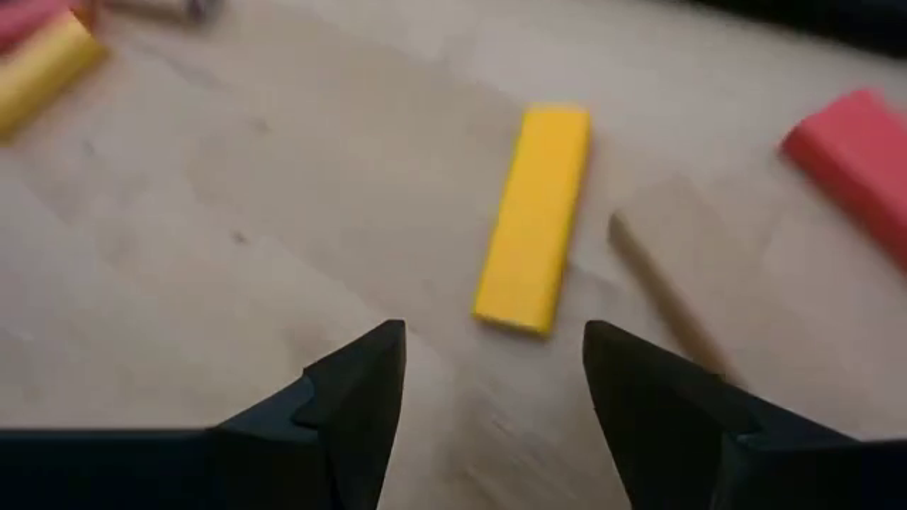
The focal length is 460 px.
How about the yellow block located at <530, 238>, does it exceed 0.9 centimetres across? Yes
